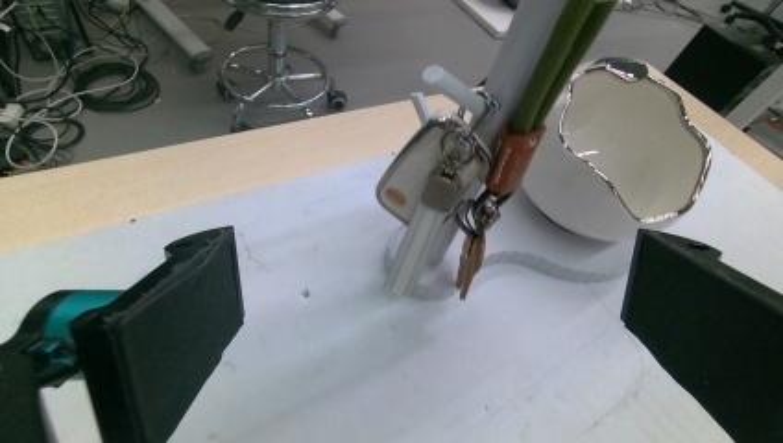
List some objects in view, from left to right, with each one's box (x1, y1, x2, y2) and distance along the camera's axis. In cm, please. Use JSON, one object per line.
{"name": "black cable", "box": [7, 50, 159, 111], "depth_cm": 124.4}
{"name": "black cable", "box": [17, 118, 85, 151], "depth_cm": 108.8}
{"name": "black cable", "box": [24, 100, 79, 120], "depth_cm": 112.1}
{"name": "black cable", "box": [74, 63, 159, 113], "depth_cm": 122.7}
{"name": "black cable", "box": [76, 0, 148, 66], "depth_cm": 134.9}
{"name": "chrome swivel stool", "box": [218, 0, 347, 133], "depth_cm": 118.5}
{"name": "bunch of keys", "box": [377, 113, 489, 225], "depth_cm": 18.7}
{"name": "grey key holder stand", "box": [384, 0, 567, 295], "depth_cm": 21.8}
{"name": "bunch of keys", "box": [454, 126, 547, 299], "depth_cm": 17.2}
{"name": "white ceramic bowl", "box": [523, 59, 711, 242], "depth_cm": 33.3}
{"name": "black box", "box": [665, 24, 783, 114], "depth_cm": 164.3}

